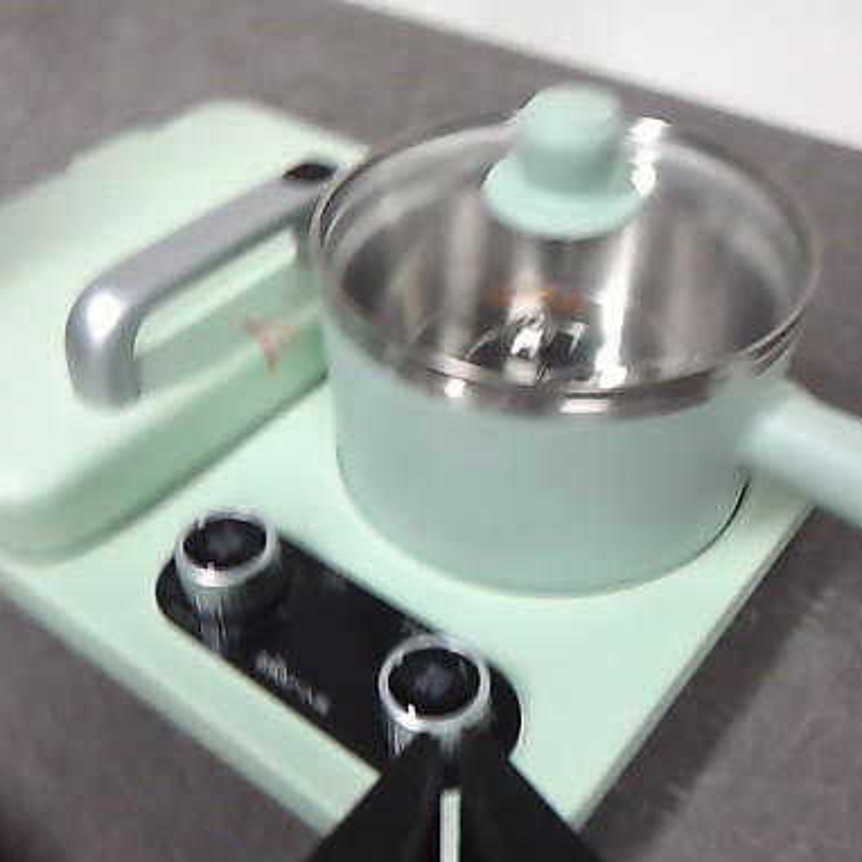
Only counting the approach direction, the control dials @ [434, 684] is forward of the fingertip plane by 15 cm.
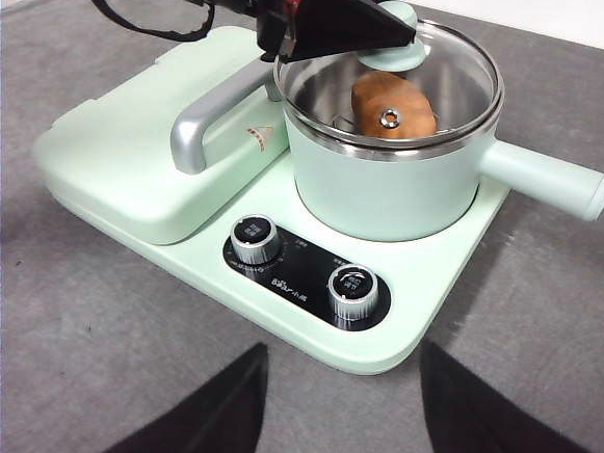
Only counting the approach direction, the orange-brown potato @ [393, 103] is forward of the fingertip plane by 23 cm.
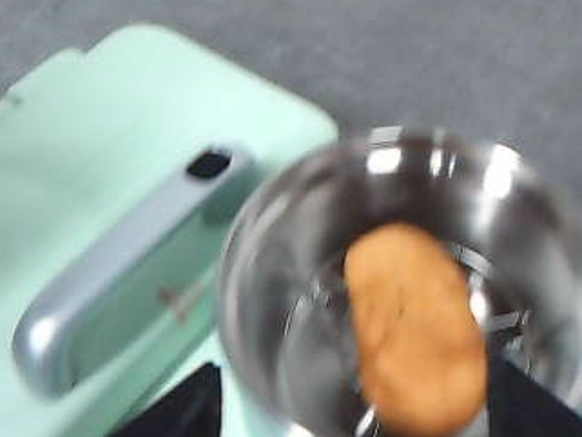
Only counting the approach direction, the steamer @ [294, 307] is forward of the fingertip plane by 22 cm.
